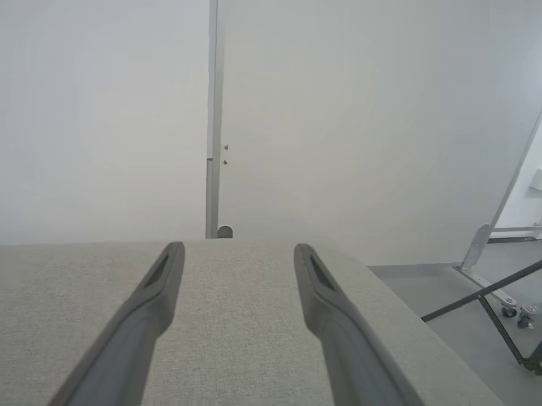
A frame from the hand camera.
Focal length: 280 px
How far are point column 364, row 146 and point column 30, row 164 from each other? Give it in millimeters.
Roughly 821 millimeters.
By how much does the camera's distance to point column 70, row 241 exceed its distance to point column 364, row 360? Give it in millimeters.
Roughly 552 millimeters.
How far off is point column 245, row 376 from whoever took this picture? Give it in millimeters.
Roughly 250 millimeters.
Relative to point column 120, row 212, how far back does point column 364, row 146 sit? Give it in millimeters.
Roughly 189 millimeters.
What's the z-distance of point column 30, row 164 from the camera? Give it in millimeters.
Roughly 531 millimeters.
camera to point column 71, row 222 distance pls
Give it in millimeters.
Roughly 605 millimeters.
what is distance between point column 70, row 241 and point column 71, row 222
Give it in millimeters.
Roughly 52 millimeters.
